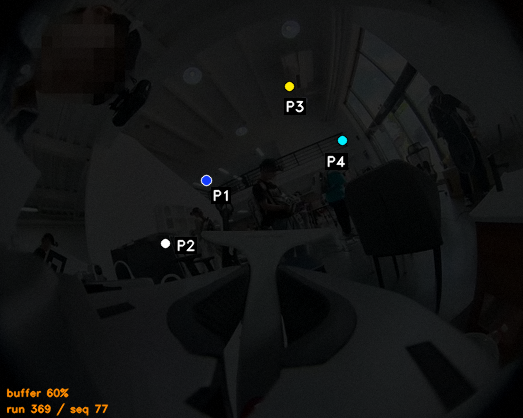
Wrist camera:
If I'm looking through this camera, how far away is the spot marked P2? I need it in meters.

1.43

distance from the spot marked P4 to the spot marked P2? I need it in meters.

6.80

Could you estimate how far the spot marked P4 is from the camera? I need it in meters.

4.99

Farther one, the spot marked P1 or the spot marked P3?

spot marked P1

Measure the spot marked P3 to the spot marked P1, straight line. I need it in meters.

6.06

